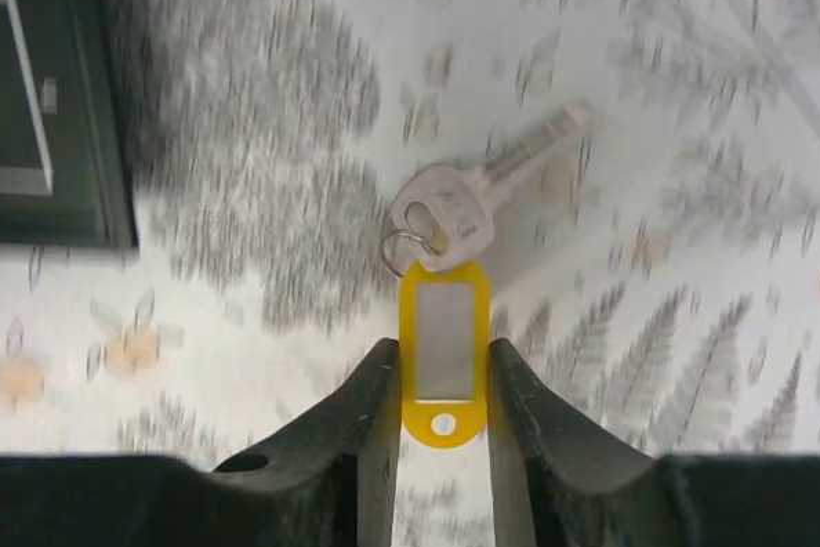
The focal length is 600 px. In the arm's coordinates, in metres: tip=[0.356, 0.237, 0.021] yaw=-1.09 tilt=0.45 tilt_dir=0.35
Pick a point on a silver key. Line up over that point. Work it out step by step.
Silver key: at (460, 196)
Going straight down, the gripper lands at: (443, 341)
Error right in the picture ≈ 0.005 m
Error up in the picture ≈ 0.037 m
Picture right, in the arm's axes = (cos(yaw), sin(yaw)) = (cos(-1.09), sin(-1.09)) = (0.462, -0.887)
Picture up, in the arm's axes = (-sin(yaw), cos(yaw)) = (0.887, 0.462)
Move = error right × picture right + error up × picture up = 0.005 × (0.462, -0.887) + 0.037 × (0.887, 0.462) = (0.035, 0.013) m
New position = tip + move = (0.356, 0.237) + (0.035, 0.013) = (0.391, 0.250) m
Length of the move = √(0.035² + 0.013²) = 0.037 m
Already lined up (within 0.02 m)? 0.037 ≥ 0.02, so no
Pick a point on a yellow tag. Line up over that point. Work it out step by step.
Yellow tag: at (443, 300)
Going straight down, the gripper lands at: (443, 341)
Error right in the picture ≈ 0.000 m
Error up in the picture ≈ 0.011 m
Picture right, in the arm's axes = (cos(yaw), sin(yaw)) = (cos(-1.09), sin(-1.09)) = (0.462, -0.887)
Picture up, in the arm's axes = (-sin(yaw), cos(yaw)) = (0.887, 0.462)
Move = error right × picture right + error up × picture up = 0.000 × (0.462, -0.887) + 0.011 × (0.887, 0.462) = (0.010, 0.005) m
New position = tip + move = (0.356, 0.237) + (0.010, 0.005) = (0.366, 0.242) m
Length of the move = √(0.010² + 0.005²) = 0.011 m
Already lined up (within 0.02 m)? 0.011 < 0.02, so yes
